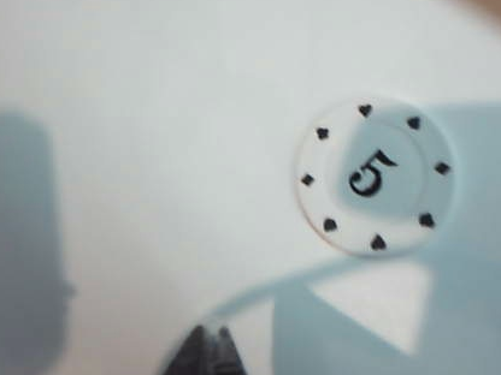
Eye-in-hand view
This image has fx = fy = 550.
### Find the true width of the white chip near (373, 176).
3.8 cm.

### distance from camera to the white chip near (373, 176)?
13.4 cm.

